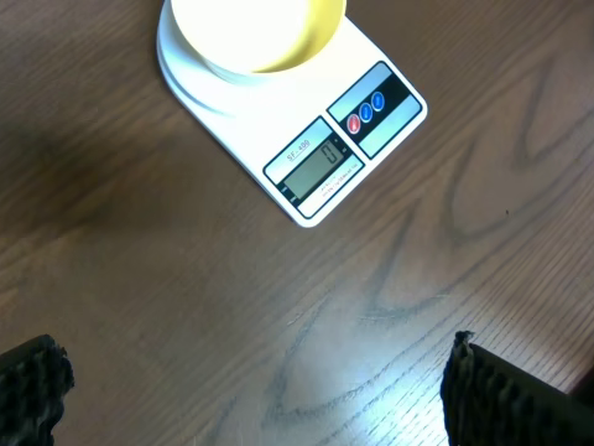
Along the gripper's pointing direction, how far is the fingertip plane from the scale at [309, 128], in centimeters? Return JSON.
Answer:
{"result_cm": 25.4}
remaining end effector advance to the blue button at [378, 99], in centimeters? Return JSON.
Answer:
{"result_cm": 27.4}
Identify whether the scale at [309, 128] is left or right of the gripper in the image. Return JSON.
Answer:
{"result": "right"}
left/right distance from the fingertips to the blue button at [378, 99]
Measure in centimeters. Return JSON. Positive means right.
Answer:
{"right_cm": 9.8}
